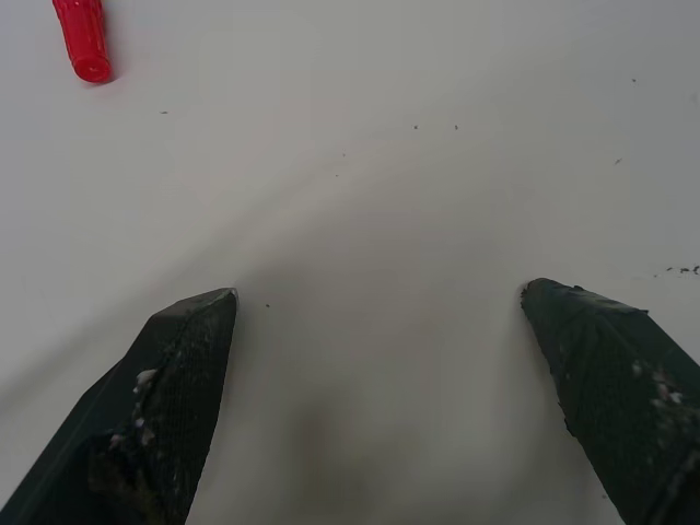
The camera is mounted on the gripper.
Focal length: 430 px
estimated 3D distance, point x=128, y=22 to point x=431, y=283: 5 in.
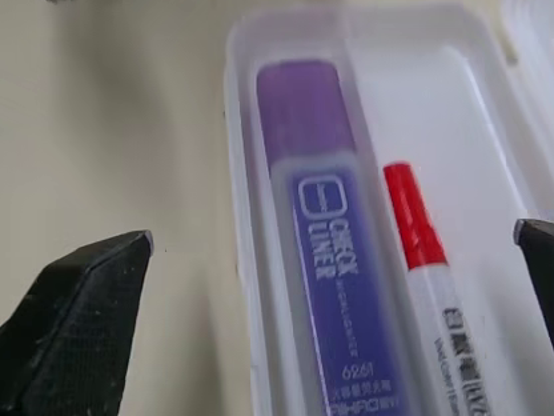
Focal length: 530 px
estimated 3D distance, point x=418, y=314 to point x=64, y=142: 5 in.
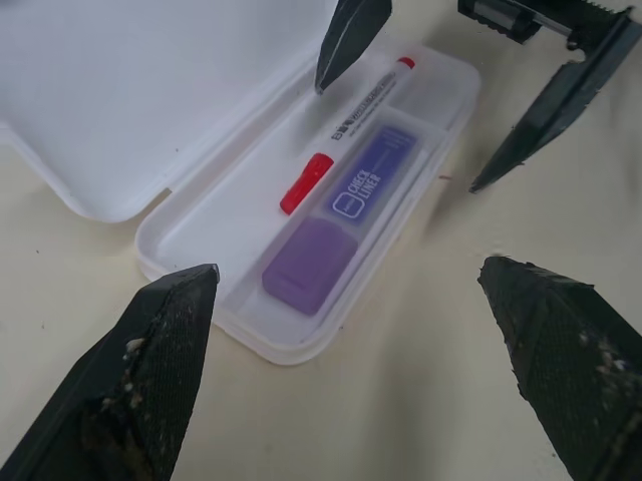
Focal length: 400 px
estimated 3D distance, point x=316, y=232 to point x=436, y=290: 2 in.
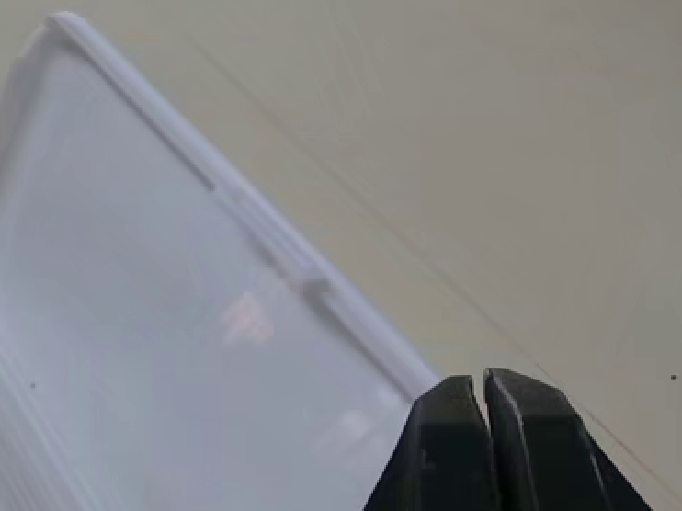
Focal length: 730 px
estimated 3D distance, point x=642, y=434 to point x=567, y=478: 6 in.
